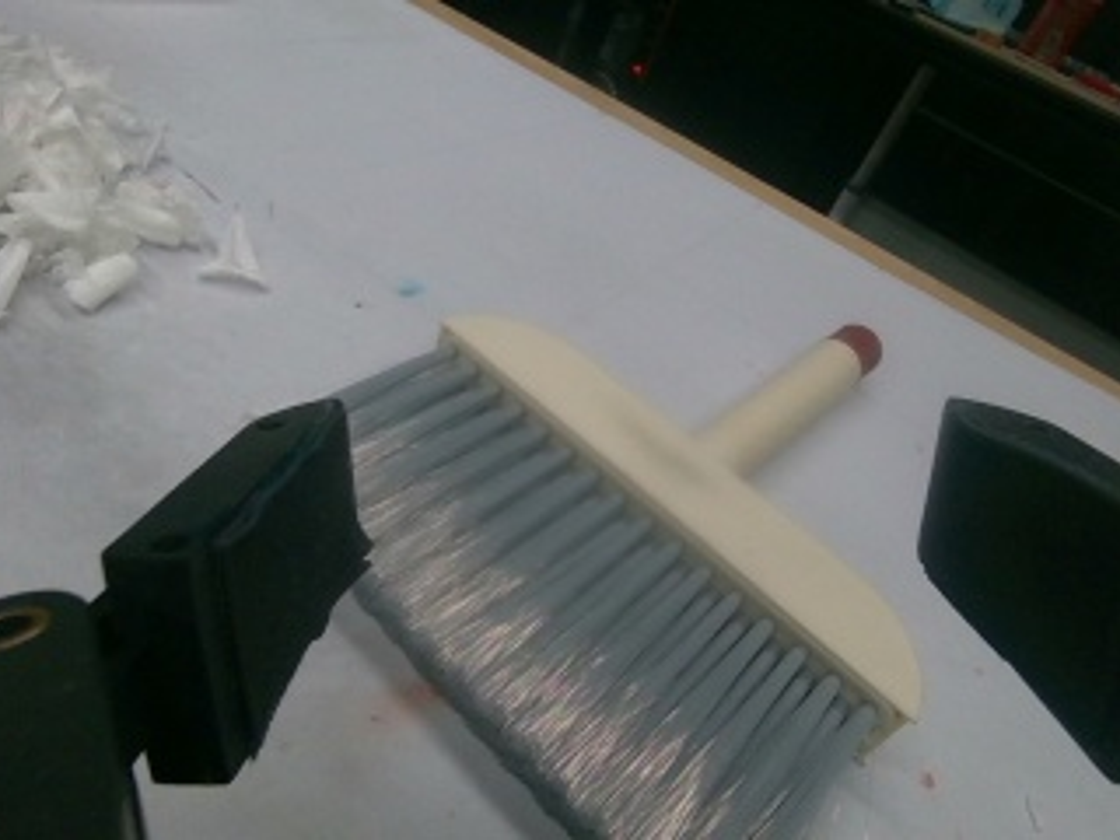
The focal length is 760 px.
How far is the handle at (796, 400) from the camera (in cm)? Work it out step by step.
Real size ~ 2.0 cm
Edge pixels: (777, 376), (812, 419)
Apparent size = sqrt((812 - 777)**2 + (419 - 376)**2) = 55 px
Distance from the camera = focal length * real size / apparent size = 760 * 2.0 / 55 = 27.6 cm
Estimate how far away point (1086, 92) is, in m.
1.014
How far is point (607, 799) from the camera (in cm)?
14.4
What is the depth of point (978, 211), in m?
1.503
